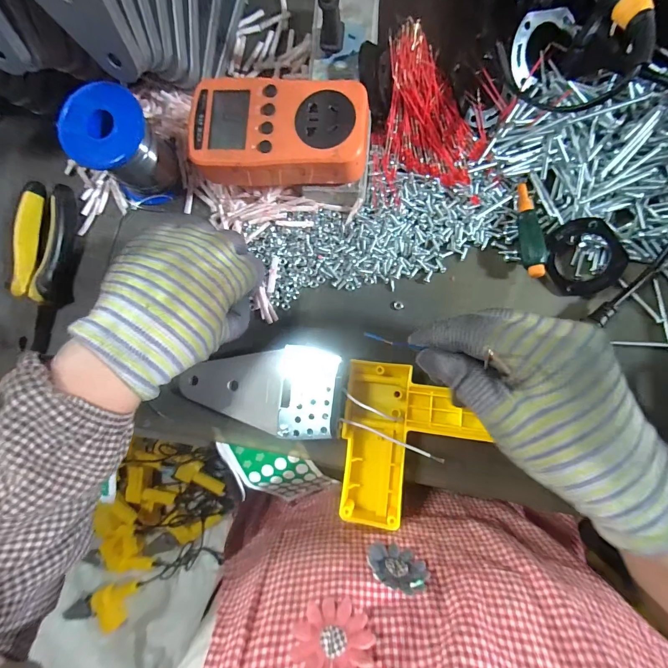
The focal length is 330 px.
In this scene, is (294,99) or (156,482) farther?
(156,482)

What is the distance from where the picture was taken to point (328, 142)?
224mm

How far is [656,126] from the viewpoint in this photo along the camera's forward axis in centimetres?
24.2

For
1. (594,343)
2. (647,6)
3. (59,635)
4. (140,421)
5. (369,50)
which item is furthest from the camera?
(59,635)

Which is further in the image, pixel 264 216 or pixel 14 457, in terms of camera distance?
pixel 264 216

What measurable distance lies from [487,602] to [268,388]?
187 mm

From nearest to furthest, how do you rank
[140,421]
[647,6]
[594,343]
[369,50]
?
1. [594,343]
2. [647,6]
3. [369,50]
4. [140,421]

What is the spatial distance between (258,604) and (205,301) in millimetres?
177

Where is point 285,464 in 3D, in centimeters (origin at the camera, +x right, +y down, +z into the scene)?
(-4.0, 10.8, 27.7)

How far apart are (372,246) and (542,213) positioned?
0.140m

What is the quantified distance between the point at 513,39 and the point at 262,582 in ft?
1.355

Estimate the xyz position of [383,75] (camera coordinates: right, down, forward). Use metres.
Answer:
(0.037, -0.194, 0.250)

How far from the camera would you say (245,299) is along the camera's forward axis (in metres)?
0.280

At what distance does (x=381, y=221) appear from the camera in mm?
273

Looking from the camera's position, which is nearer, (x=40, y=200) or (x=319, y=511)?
(x=319, y=511)

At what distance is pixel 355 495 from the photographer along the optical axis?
25.8 cm

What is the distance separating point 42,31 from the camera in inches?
9.28

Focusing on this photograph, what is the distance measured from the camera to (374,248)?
10.71 inches

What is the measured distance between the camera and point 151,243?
21.1cm

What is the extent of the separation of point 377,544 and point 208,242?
227mm

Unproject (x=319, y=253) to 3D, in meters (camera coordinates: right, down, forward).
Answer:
(-0.012, -0.067, 0.280)

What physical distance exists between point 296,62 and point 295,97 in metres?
0.103

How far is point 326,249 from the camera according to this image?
0.916 feet
